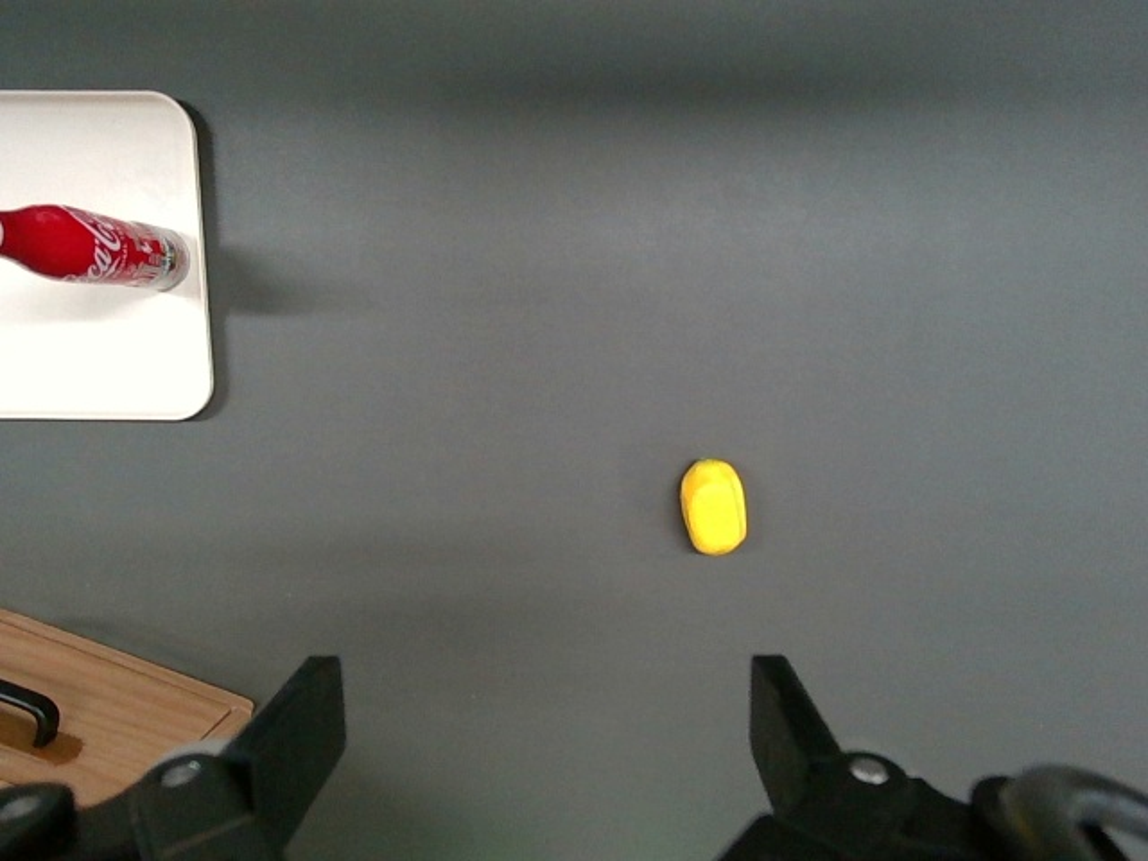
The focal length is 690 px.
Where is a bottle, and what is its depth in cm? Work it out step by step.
Location: (65, 243)
Edges: (86, 283), (99, 216)
Size in the image = √((99 - 86)² + (283 - 216)²) = 68 px
Actual size ≈ 4.8 cm
Depth = focal length × actual size / size in the image = 690 × 4.8 / 68 = 48.7 cm
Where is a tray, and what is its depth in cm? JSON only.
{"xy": [90, 350], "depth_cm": 58.7}
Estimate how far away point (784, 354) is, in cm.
57.8
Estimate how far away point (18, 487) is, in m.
0.61
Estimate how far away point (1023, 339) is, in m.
0.57
